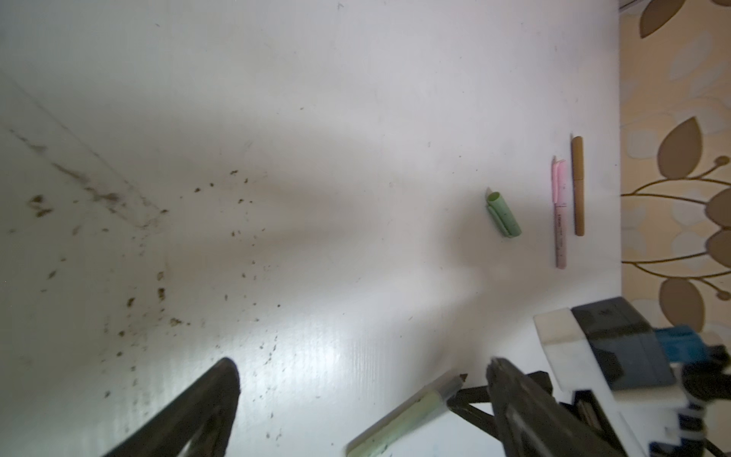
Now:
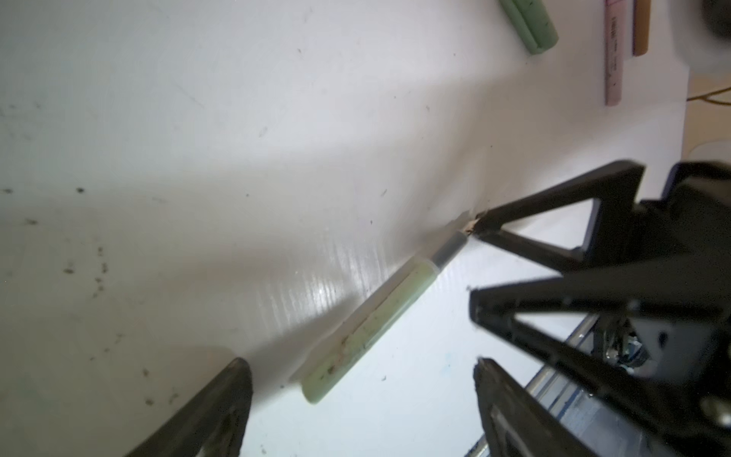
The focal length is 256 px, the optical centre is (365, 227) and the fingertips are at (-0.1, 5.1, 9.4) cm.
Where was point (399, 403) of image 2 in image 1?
out of view
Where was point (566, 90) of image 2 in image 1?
[528, 258]
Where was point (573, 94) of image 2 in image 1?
[533, 261]
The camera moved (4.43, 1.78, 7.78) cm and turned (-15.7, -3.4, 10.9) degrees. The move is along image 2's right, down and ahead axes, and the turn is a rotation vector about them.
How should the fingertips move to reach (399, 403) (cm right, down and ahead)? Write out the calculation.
Same point in image 1: out of view, so can't triangulate
Estimated depth ≈ 14.5 cm
Right of the camera ≈ 1.9 cm
Down from the camera ≈ 9.4 cm
From the fingertips = (right, down, depth) - fingertips = (1.9, 9.4, 14.5) - (-0.1, 5.1, 9.4) = (2.0, 4.3, 5.1) cm
Is that point where the fingertips would close? no
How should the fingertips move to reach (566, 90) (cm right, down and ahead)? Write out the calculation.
Same point in image 1: (528, 258)
Lens distortion: small, but non-square pixels can throw off triangulation
Estimated depth ≈ 20.1 cm
Right of the camera ≈ 15.9 cm
Down from the camera ≈ -10.1 cm
From the fingertips = (right, down, depth) - fingertips = (15.9, -10.1, 20.1) - (-0.1, 5.1, 9.4) = (16.0, -15.2, 10.7) cm
Is that point where the fingertips would close? no
